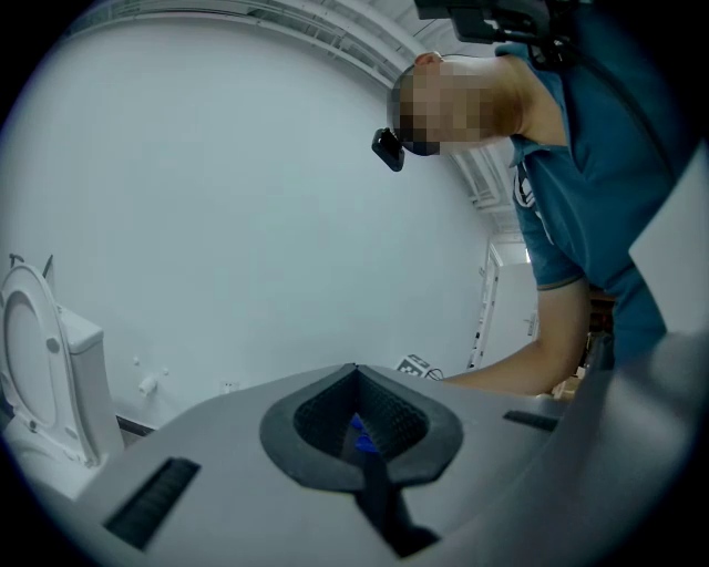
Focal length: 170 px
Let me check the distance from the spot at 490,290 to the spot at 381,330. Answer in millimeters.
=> 2860
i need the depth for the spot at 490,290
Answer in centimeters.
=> 262.0
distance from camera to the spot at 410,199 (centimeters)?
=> 109.1
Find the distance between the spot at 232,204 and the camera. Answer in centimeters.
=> 55.8
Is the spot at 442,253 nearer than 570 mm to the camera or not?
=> no
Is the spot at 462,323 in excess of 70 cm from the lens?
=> yes
